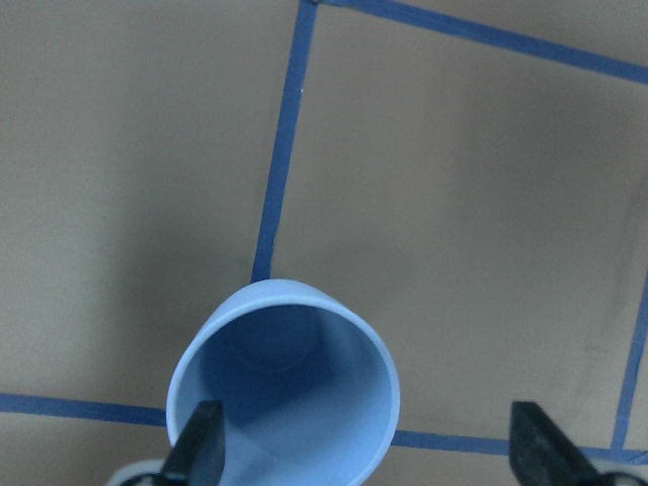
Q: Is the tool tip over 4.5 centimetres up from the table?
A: yes
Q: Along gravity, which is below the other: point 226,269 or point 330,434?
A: point 226,269
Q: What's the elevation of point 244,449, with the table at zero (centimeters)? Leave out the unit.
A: 7.2
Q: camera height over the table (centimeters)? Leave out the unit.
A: 26.0
